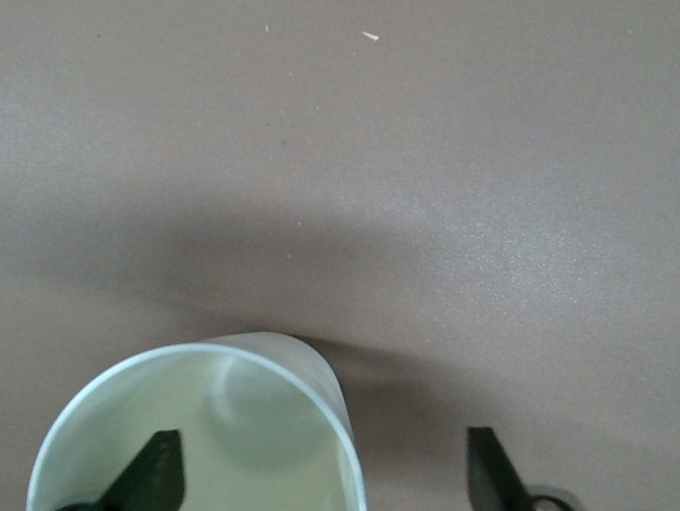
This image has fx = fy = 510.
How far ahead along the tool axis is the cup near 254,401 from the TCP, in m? 0.026
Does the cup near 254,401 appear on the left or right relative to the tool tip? left
